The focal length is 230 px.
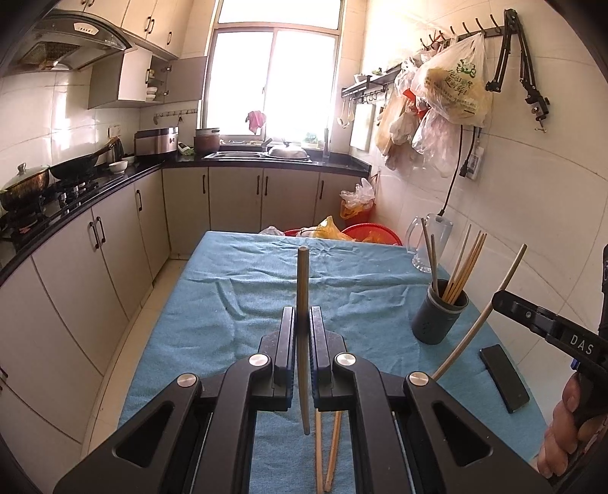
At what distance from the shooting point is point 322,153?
184.0cm

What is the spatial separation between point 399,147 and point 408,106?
251mm

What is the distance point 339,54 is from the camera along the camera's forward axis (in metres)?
1.472

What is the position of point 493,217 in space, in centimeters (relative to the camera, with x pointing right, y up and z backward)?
(57.9, 10.9, -52.5)

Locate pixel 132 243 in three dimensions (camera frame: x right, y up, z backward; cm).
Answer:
(-96.2, 5.6, -107.4)

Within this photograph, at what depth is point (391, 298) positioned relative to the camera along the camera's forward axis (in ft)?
1.573

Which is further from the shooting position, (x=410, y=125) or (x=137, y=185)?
(x=137, y=185)

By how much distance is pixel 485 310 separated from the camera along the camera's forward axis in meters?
0.150

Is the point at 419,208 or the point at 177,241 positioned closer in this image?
the point at 419,208

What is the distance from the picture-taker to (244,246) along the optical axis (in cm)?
59.0

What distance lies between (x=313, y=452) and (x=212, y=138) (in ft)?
6.359

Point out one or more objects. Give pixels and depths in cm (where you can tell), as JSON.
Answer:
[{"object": "clear glass pitcher", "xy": [439, 237]}, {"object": "black phone", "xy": [504, 376]}, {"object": "wooden chopstick", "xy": [303, 274]}, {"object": "blue cloth", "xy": [247, 296], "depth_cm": 43.1}, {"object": "dark grey holder", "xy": [439, 321], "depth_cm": 34.2}]

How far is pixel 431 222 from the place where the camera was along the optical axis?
554 millimetres

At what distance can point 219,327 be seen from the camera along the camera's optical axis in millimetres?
354

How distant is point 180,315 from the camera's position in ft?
1.172

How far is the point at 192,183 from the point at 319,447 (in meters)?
1.595

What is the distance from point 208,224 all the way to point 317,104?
1387 millimetres

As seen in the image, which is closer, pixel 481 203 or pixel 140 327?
pixel 481 203
